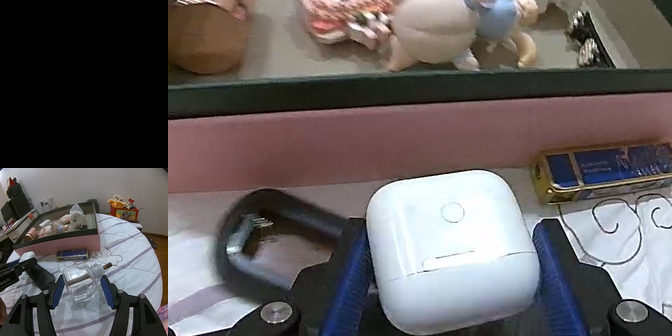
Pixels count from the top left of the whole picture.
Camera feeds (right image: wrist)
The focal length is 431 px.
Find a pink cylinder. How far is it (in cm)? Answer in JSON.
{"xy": [208, 10], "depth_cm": 16.2}
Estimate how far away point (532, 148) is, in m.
0.181
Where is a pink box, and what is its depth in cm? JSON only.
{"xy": [403, 142], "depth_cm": 15.8}
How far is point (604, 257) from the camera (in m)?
0.172
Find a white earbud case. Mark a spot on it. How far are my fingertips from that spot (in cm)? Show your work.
Where the fingertips would meet: at (448, 231), depth ~ 13.1 cm
White earbud case: at (452, 247), depth ~ 10.1 cm
Forward = object depth - fingertip depth = 10.1 - 13.1 = -3.0 cm
Right of the fingertips ~ 0.1 cm
Down from the fingertips ~ -0.4 cm
Straight-line distance = sqrt(forward**2 + right**2 + down**2) = sqrt((-3.0)**2 + 0.1**2 + (-0.4)**2) = 3.0 cm
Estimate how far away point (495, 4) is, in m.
0.209
